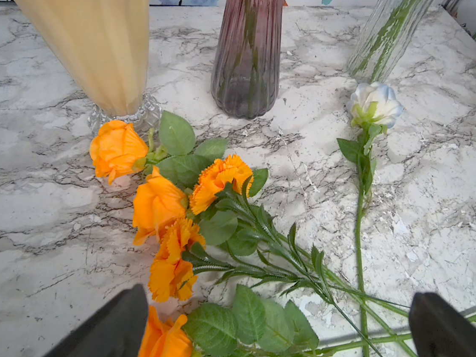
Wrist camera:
Which way would a fan aimed from the large leaf at column 210, row 327 at the orange rose at column 119, row 147 push the air, right or left as seen by the camera? Format: JSON
Answer: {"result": "left"}
In a copy of this image mirrored left-to-right, is the large leaf at column 210, row 327 to the left or right of the orange rose at column 119, row 147? Format: JSON
Answer: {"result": "left"}
